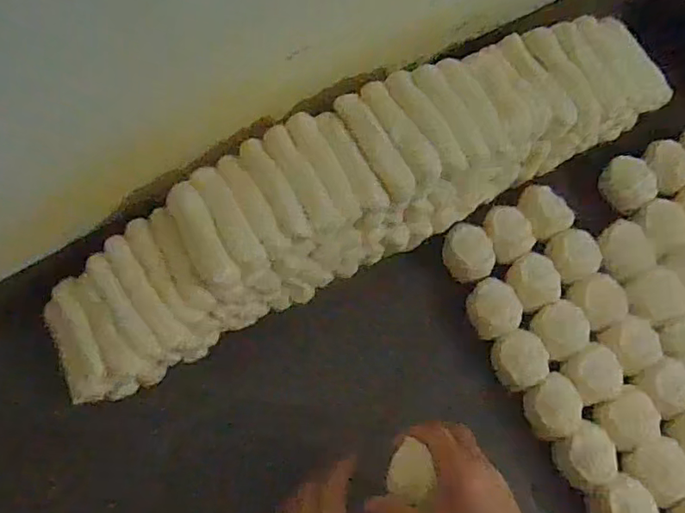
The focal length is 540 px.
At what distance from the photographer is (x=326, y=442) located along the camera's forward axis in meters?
0.88

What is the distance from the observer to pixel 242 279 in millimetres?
497

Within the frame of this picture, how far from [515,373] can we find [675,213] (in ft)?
0.86

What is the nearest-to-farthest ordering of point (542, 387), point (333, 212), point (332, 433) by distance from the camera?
point (333, 212) → point (542, 387) → point (332, 433)

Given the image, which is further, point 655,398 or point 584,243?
point 584,243

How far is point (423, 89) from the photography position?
1.726 feet

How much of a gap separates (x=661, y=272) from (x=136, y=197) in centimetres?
56.2

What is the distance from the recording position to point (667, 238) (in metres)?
0.63

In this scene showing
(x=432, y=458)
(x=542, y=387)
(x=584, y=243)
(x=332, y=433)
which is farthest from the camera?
(x=332, y=433)

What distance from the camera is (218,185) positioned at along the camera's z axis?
0.51m

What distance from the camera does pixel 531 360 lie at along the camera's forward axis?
568 millimetres

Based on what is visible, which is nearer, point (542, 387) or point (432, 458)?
point (432, 458)

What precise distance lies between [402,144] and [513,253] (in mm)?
204

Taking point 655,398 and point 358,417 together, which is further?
point 358,417

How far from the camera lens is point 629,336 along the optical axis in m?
0.58

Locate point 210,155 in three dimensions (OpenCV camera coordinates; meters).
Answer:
(-0.134, -0.103, 0.538)

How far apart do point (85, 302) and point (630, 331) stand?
1.826ft

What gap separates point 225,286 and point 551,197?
15.12 inches

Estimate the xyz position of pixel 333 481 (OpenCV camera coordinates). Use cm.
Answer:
(-0.9, 19.8, 47.3)

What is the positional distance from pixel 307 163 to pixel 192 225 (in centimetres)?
12.3

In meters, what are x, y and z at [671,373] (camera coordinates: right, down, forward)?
(0.329, 0.118, 0.572)

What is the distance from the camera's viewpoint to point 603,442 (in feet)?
1.77

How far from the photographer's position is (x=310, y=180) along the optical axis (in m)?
0.49
